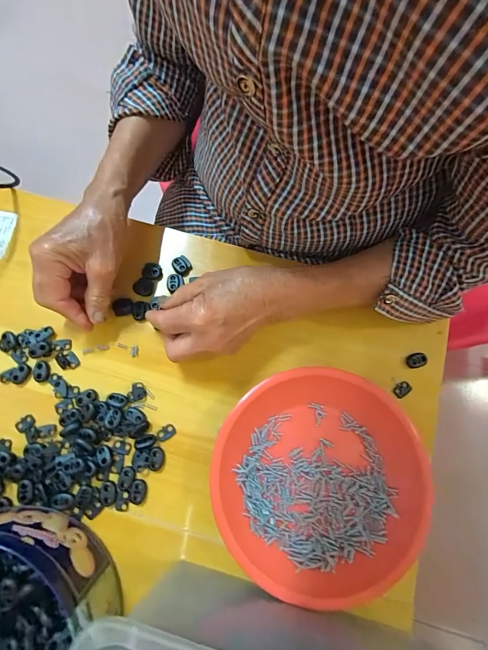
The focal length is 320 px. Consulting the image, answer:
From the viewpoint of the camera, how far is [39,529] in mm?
262

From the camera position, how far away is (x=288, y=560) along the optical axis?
287 mm

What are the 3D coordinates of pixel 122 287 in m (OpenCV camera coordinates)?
(-0.135, -0.042, 0.358)

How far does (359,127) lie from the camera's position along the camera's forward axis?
182 mm

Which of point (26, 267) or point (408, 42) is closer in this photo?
point (408, 42)

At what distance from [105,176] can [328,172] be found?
0.686 ft

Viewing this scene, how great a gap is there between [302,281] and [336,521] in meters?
0.224

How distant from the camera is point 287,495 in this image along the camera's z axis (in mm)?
305

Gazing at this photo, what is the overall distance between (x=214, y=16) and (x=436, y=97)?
12.3cm

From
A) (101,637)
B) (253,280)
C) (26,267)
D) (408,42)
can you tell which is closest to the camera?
(408,42)

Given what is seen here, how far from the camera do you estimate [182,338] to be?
296mm

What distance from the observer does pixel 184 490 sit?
1.015ft

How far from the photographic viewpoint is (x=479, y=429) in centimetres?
81.9

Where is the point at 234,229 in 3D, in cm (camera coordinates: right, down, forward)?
(-1.1, -11.3, 37.8)

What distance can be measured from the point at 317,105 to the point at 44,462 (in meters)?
0.372

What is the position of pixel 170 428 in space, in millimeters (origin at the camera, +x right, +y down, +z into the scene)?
(-74, 104, 325)

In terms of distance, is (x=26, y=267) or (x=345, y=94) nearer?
(x=345, y=94)

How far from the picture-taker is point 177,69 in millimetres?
341

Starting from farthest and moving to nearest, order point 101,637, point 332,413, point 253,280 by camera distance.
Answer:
point 332,413, point 253,280, point 101,637

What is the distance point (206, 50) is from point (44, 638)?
41.3 cm

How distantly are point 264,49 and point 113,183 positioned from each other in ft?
0.648

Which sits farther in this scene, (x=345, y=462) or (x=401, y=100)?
(x=345, y=462)

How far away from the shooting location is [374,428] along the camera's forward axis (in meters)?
0.319
